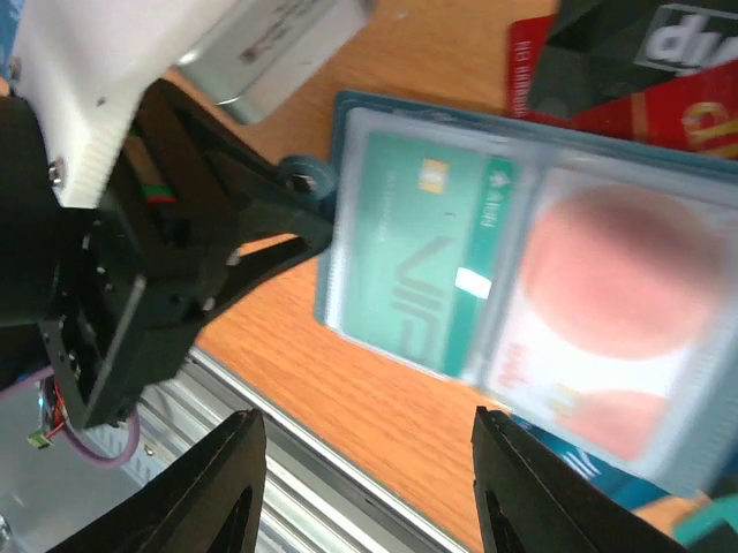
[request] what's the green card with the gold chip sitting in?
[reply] a clear card sleeve
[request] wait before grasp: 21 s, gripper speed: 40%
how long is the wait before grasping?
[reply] the wait before grasping is 21 seconds.
[request] If you measured from the camera, would the reddish card at (622, 300) or the teal card at (421, 271) be closer?
[reply] The reddish card
[request] How far away does the spot at pixel (261, 490) sit from the point where this was shot?
[reply] 99 mm
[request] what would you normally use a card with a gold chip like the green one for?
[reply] making payments
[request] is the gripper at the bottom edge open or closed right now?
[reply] it's open
